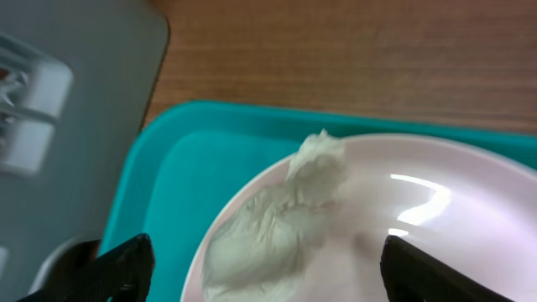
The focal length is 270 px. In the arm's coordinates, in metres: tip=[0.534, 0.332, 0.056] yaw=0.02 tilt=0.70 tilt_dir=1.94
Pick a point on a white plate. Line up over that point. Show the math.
White plate: at (437, 192)
Spot straight below the gripper: (294, 237)
Gap right in the picture: about 0.065 m
Gap up in the picture: about 0.021 m
Picture right, in the arm's axes = (cos(yaw), sin(yaw)) = (cos(0.02), sin(0.02)) = (1.000, 0.020)
Picture up, in the arm's axes = (-sin(yaw), cos(yaw)) = (-0.020, 1.000)
Move = gap right * picture right + gap up * picture up = 0.065 * (1.000, 0.020) + 0.021 * (-0.020, 1.000) = (0.065, 0.022) m
Goal = tip + move = (0.534, 0.332) + (0.065, 0.022) = (0.599, 0.354) m
Length of the move = sqrt(0.065^2 + 0.022^2) = 0.069 m
Lined up before moving (within 0.02 m)? 0.069 >= 0.02, so no
